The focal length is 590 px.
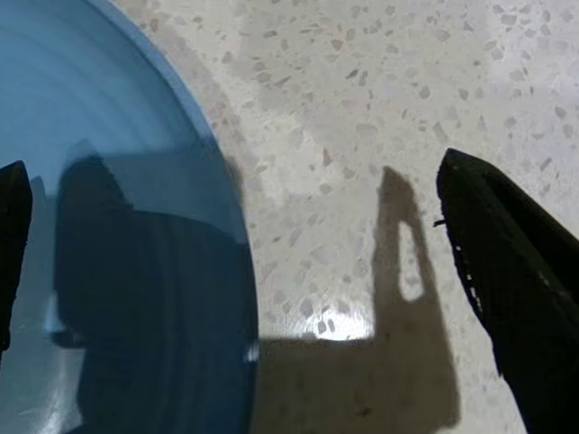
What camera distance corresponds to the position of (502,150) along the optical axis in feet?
0.543

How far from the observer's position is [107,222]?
15.0cm

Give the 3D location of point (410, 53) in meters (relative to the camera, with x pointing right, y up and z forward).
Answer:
(0.032, 0.045, 0.168)

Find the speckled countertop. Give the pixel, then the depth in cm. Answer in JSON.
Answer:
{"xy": [467, 7], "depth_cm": 17.1}

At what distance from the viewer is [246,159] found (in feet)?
0.527

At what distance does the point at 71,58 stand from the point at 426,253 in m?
0.108

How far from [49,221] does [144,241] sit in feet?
0.089

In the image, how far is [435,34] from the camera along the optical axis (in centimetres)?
16.9

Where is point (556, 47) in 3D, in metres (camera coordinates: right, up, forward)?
(0.071, 0.046, 0.171)

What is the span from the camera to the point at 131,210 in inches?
5.90

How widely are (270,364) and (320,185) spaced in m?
0.049

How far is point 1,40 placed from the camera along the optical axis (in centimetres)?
15.2

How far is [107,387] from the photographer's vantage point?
0.142 m

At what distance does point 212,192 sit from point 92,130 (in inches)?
1.53

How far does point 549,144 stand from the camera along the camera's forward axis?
16.7 centimetres
